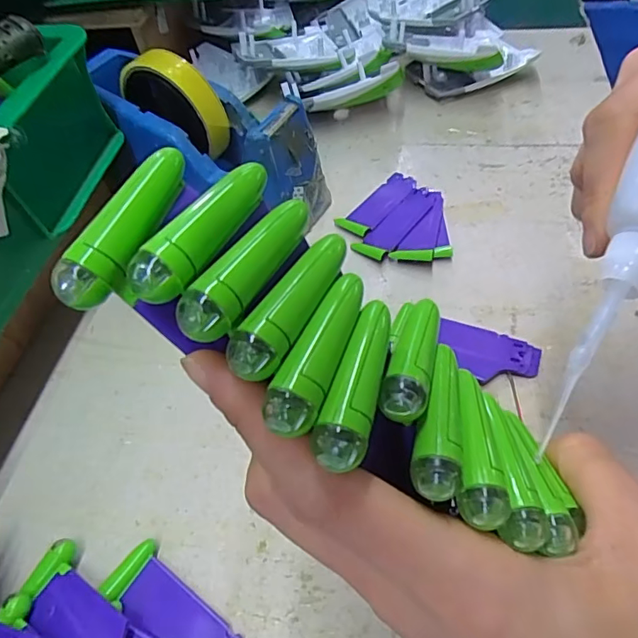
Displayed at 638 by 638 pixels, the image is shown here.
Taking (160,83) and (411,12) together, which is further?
(411,12)

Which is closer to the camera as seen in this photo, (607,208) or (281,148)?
(607,208)

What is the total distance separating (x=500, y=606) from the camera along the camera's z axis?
113 millimetres

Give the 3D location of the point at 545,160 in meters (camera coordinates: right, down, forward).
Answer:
(0.187, -0.131, 0.415)

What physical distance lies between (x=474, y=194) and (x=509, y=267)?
3.15 inches

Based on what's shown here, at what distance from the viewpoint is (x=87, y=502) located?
0.278 m

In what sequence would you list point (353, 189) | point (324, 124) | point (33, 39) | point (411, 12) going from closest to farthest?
1. point (33, 39)
2. point (353, 189)
3. point (324, 124)
4. point (411, 12)

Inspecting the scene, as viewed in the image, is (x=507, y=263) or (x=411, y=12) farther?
(x=411, y=12)

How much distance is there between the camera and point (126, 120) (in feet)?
1.186

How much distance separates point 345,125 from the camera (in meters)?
0.474

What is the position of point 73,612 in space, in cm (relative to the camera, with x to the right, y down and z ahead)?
(-11.3, 13.5, 23.2)

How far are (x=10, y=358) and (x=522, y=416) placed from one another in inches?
12.87

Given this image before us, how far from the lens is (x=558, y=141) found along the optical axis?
16.70 inches

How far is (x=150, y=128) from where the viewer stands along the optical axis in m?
0.352

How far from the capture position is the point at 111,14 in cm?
45.4

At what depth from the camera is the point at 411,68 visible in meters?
0.502

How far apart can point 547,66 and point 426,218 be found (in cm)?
24.7

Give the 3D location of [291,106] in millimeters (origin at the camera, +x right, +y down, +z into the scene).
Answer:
(-18, -141, 332)

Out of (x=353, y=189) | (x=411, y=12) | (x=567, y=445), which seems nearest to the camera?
(x=567, y=445)

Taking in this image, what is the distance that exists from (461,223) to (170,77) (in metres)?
0.233

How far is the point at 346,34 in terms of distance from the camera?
0.518 meters

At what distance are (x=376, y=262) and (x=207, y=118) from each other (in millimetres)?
156

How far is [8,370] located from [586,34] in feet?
2.007
